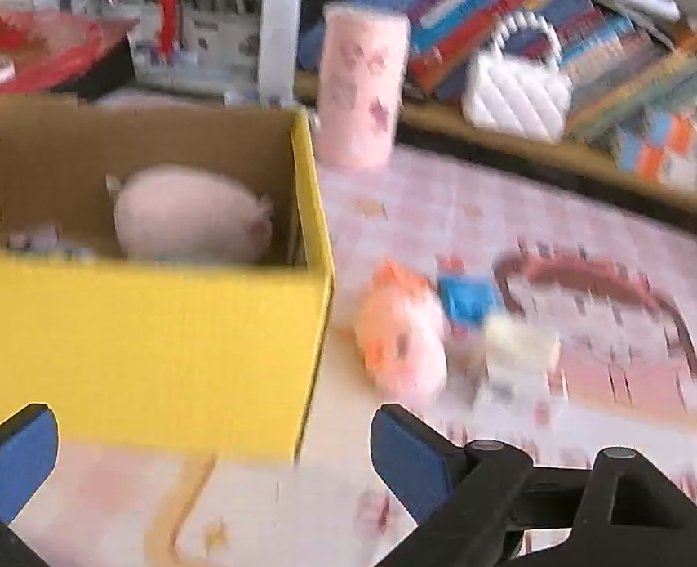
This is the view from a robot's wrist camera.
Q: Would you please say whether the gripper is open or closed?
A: The gripper is open.
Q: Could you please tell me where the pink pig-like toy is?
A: The pink pig-like toy is inside the yellow box.
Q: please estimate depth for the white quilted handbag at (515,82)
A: 66.8cm.
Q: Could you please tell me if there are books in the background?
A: Yes, there are books on a shelf in the background.
